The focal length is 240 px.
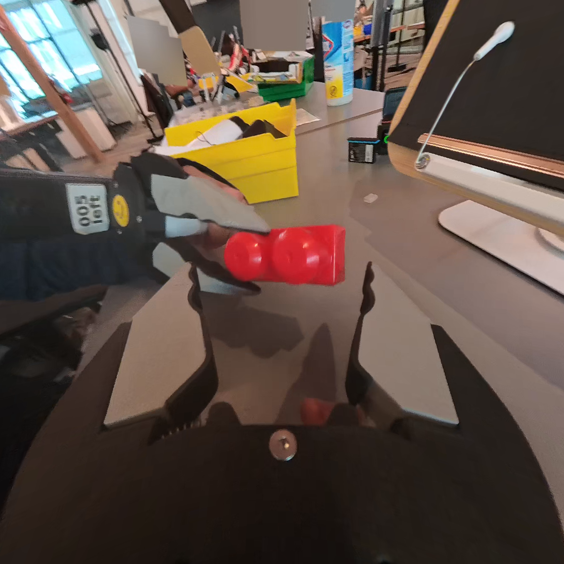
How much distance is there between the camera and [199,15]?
4.539 meters

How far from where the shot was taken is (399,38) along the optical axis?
4404mm

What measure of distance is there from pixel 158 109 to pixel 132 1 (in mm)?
3815

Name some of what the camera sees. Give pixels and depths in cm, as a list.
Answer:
- grey bench [381, 244]: 27.8 cm
- yellow plastic bin [244, 164]: 35.2 cm
- white stand [499, 240]: 24.3 cm

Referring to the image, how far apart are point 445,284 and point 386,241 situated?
0.082 m

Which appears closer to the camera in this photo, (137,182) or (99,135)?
(137,182)

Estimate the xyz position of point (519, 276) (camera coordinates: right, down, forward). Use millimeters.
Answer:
(214, -5, 214)

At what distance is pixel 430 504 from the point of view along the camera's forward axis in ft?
0.138

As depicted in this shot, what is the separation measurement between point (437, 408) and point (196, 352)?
2.72 inches

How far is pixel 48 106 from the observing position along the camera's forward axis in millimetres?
3855

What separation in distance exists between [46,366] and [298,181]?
65.9 centimetres

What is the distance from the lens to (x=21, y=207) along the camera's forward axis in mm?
149

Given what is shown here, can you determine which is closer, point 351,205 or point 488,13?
point 488,13

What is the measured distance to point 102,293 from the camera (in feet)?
1.292

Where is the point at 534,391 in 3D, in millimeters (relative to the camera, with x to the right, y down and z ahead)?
(164, 71, 154)

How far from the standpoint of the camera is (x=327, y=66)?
2.292 feet

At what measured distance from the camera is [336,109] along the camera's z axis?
0.735 meters

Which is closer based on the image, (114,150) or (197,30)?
(197,30)
